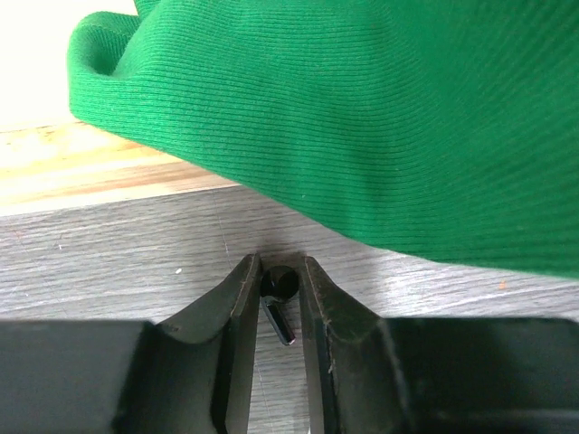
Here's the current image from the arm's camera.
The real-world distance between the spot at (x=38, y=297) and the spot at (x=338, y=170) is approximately 5.6 in.
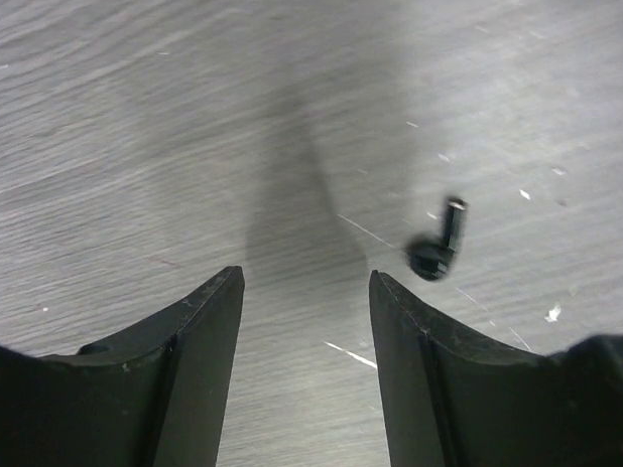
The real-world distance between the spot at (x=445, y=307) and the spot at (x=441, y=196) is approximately 1.9 in.
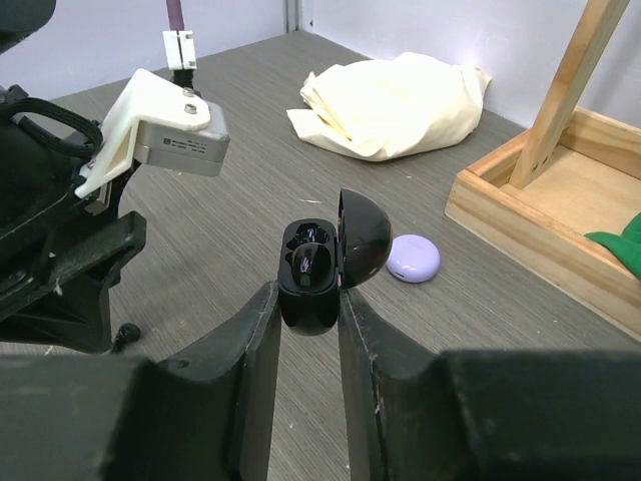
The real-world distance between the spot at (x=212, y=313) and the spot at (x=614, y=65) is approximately 20.9 in.
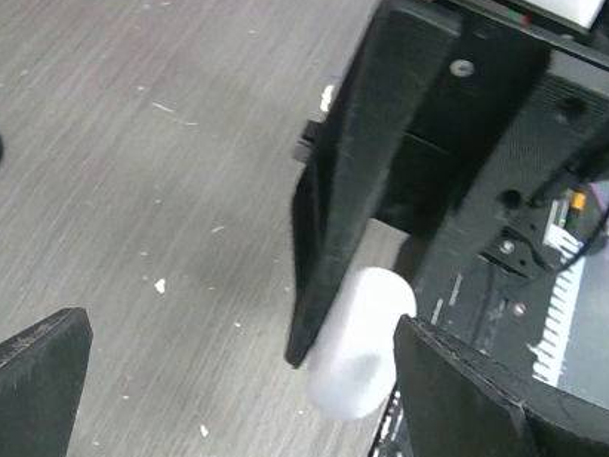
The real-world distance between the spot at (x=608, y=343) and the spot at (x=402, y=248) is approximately 15.1 in.
